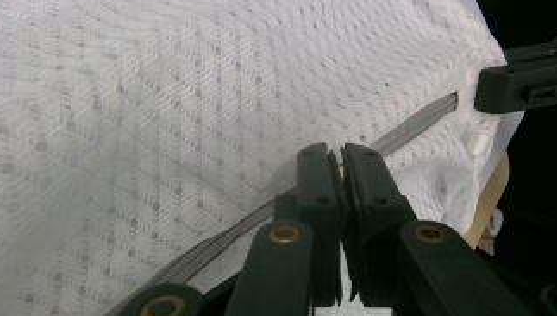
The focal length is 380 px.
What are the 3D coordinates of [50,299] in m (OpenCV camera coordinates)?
(-0.051, 0.032, 0.087)

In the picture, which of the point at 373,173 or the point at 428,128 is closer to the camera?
the point at 373,173

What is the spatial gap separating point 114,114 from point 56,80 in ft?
0.060

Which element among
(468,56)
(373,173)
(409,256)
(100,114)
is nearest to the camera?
(409,256)

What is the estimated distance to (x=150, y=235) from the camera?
3.70 inches

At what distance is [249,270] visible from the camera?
0.209ft

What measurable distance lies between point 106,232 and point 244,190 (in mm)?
36

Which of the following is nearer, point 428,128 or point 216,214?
point 216,214

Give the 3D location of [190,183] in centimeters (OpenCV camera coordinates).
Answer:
(-2.3, 0.7, 9.9)

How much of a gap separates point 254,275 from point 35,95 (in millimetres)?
86

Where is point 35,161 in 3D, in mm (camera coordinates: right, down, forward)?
(-66, 1, 105)

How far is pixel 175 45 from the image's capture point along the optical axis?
128mm

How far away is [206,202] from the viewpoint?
0.327 feet

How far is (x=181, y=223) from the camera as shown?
0.317 ft

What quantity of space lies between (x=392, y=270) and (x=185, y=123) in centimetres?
8.0

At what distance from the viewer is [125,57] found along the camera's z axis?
0.394 feet

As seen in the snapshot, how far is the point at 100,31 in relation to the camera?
12.4cm

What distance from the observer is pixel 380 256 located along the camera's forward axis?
2.99 inches

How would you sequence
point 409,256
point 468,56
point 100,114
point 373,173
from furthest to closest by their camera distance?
point 468,56 → point 100,114 → point 373,173 → point 409,256

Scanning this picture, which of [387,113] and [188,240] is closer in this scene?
[188,240]

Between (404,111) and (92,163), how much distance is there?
106 millimetres

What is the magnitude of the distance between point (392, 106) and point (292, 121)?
0.040 m

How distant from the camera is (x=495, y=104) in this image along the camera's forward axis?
15.4 cm
